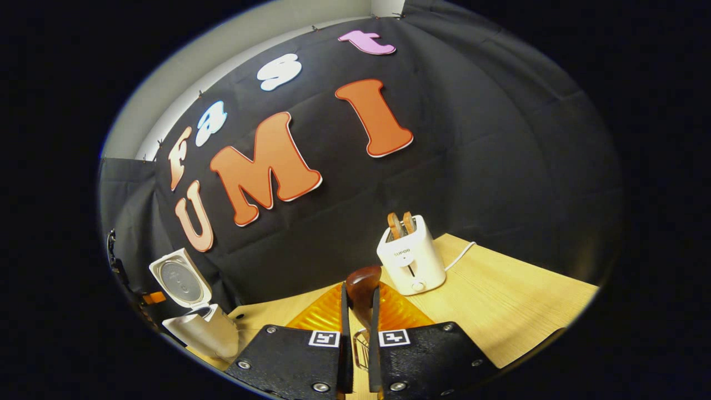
range to the toaster at column 411, row 260	342 mm.
Euclidean the toaster at column 411, row 260–the point at column 328, row 274	367 mm.
closest to lens, the point at column 379, row 288 or the point at column 341, row 241	The point at column 379, row 288.
the point at column 336, row 92 z-depth	476 mm.
far object the point at column 328, row 274 vs the point at column 289, row 130	The point at column 328, row 274.
the point at column 372, row 103 camera range	489 mm.
